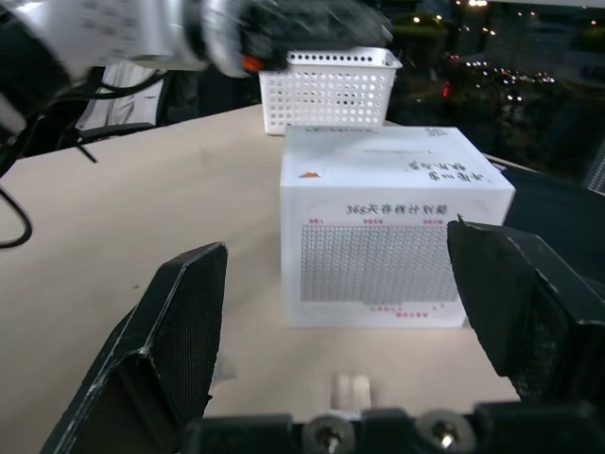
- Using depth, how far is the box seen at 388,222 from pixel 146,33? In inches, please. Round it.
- ~8 in
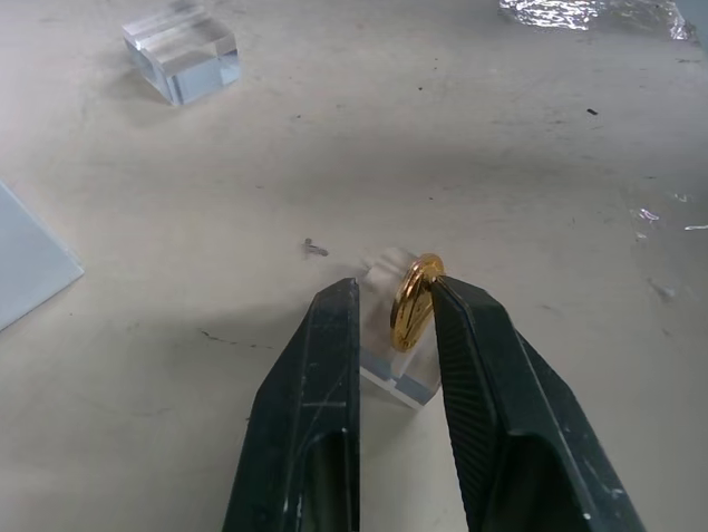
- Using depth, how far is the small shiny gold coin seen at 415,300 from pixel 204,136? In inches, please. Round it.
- ~4 in
